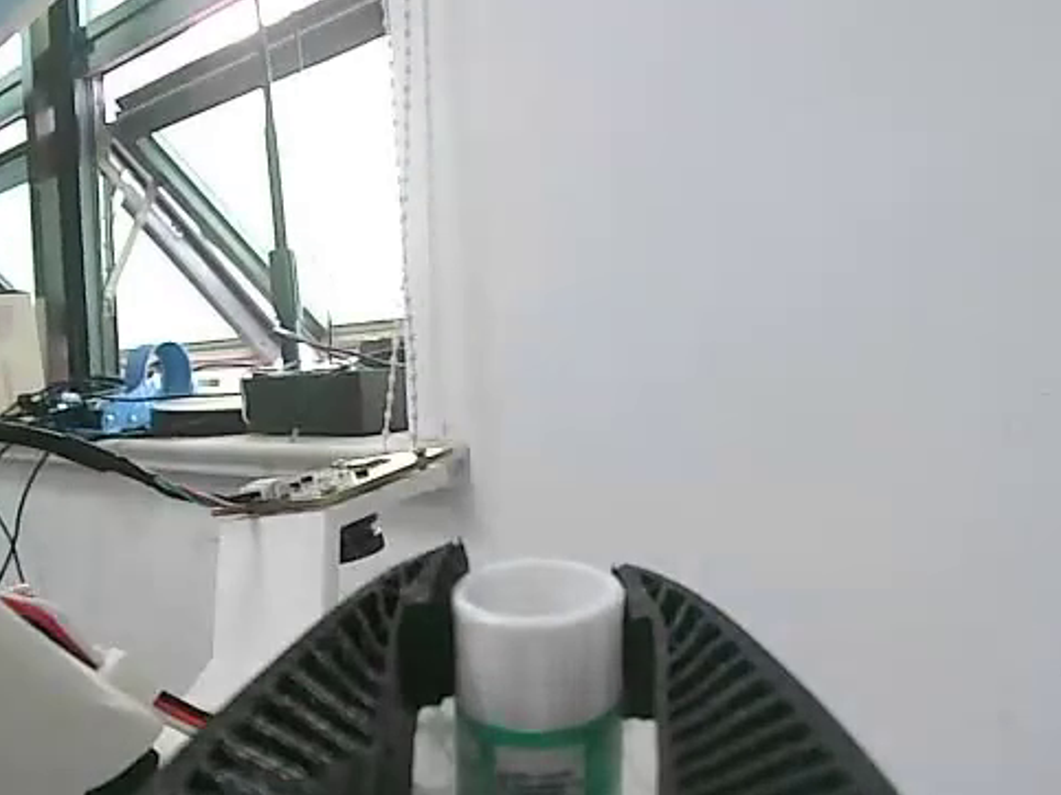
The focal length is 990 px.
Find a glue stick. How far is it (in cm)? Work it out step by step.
Pixel: (539, 624)
Edge pixels: (458, 732), (620, 732)
Apparent span = 620 - 458 = 162 px
Actual span ~ 1.9 cm
Distance from the camera = focal length * actual span / apparent span = 990 * 1.9 / 162 = 11.6 cm
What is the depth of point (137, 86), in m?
1.21
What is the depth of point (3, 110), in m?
1.40
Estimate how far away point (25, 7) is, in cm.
107.7
